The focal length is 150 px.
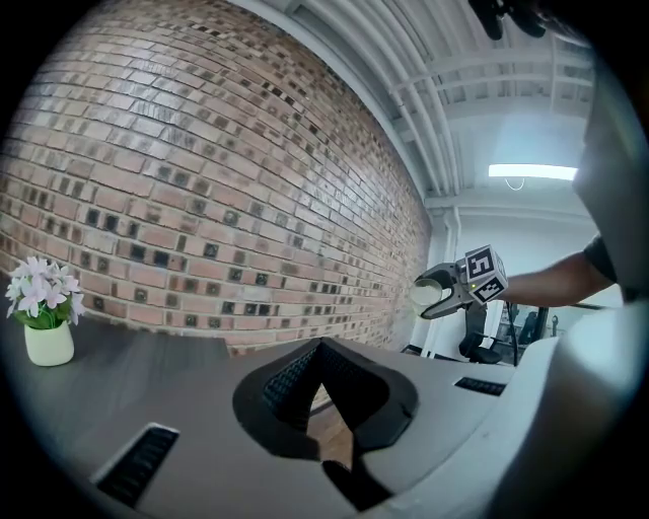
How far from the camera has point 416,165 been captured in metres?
1.652

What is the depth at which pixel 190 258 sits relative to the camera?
0.377m

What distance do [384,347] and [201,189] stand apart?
1.973 metres

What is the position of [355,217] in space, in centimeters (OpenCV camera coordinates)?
(18.5, -24.9, 88.3)

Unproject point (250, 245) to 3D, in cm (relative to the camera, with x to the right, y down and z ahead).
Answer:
(-25.7, -4.7, 50.6)

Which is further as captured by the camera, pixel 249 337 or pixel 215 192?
pixel 249 337

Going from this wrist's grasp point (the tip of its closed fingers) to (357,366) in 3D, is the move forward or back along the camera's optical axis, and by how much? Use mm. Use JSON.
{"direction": "back", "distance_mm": 42}

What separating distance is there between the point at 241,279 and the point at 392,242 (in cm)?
121.8

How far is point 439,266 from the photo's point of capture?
32.5 cm

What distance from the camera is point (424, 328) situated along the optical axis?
2279mm

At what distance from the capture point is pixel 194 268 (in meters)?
0.388

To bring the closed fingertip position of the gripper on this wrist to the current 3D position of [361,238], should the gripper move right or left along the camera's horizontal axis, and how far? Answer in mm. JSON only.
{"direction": "right", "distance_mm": 227}

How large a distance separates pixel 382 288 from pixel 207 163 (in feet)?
4.416

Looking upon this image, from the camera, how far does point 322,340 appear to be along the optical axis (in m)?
0.106

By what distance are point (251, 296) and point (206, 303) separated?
16.1 cm

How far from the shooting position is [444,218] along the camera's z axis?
6.532 feet

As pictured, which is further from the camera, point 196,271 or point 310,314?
point 310,314

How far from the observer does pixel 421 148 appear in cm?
120.8

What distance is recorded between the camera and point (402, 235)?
1.425 metres

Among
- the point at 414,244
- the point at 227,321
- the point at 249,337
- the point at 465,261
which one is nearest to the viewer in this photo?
the point at 465,261

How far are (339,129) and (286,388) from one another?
3.421 ft

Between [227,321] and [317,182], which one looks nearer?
[227,321]

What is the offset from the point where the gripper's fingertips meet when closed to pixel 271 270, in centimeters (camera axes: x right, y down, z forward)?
(-21.1, -1.1, 46.0)

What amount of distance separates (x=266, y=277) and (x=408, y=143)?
2065 millimetres

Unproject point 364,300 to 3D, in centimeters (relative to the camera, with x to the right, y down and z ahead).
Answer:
(29.0, 29.8, 106.2)

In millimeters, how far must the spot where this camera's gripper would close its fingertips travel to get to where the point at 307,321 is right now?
668

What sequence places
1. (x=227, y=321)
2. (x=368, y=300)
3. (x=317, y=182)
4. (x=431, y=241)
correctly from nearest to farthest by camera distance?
(x=227, y=321), (x=317, y=182), (x=368, y=300), (x=431, y=241)
